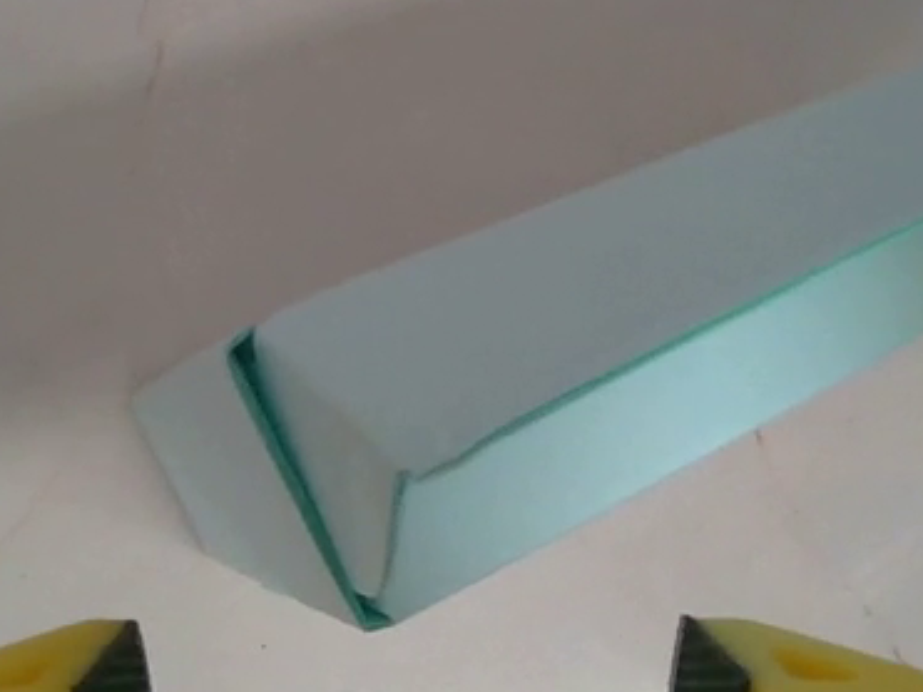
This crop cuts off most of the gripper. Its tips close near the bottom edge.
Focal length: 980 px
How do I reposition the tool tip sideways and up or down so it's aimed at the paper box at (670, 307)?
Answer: Move 3.6cm right and 1.2cm up.
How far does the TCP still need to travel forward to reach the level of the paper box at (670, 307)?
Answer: About 5.5cm.
